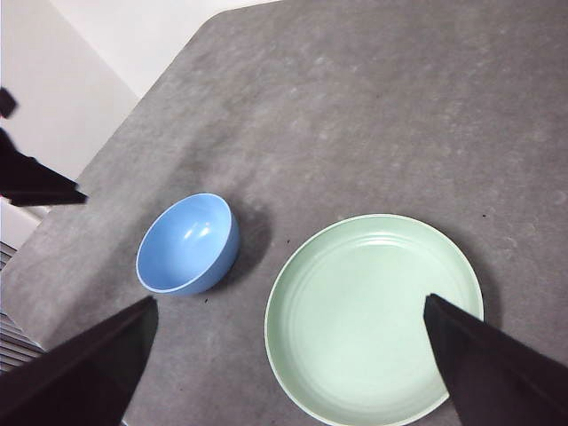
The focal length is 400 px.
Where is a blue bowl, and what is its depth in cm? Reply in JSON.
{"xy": [188, 250], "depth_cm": 53.1}
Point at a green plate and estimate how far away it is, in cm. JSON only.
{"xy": [351, 358], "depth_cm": 35.9}
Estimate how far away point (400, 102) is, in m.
0.523
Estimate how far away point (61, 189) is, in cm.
39.1
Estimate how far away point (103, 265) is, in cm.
60.5
